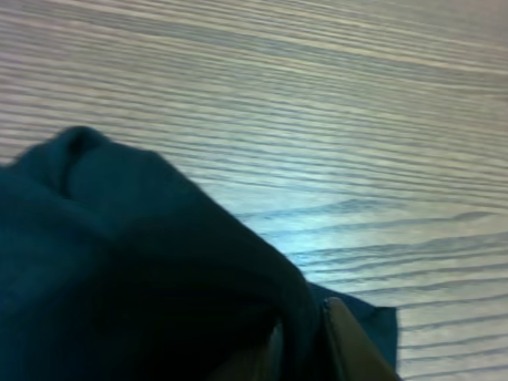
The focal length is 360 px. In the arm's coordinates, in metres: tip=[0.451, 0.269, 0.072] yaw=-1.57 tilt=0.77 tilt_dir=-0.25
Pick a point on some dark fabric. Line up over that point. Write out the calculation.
Dark fabric: at (118, 284)
Going straight down, the gripper lands at: (263, 308)
Error right in the picture: about -0.063 m
Error up in the picture: about 0.009 m
Picture right, in the arm's axes = (cos(yaw), sin(yaw)) = (cos(-1.57), sin(-1.57)) = (0.001, -1.000)
Picture up, in the arm's axes = (-sin(yaw), cos(yaw)) = (1.000, 0.001)
Move = error right * picture right + error up * picture up = -0.063 * (0.001, -1.000) + 0.009 * (1.000, 0.001) = (0.009, 0.063) m
Goal = tip + move = (0.451, 0.269) + (0.009, 0.063) = (0.460, 0.332) m
Distance to move = sqrt(0.009^2 + 0.063^2) = 0.064 m
Lined up to begin with (within 0.02 m)? 0.064 >= 0.02, so no
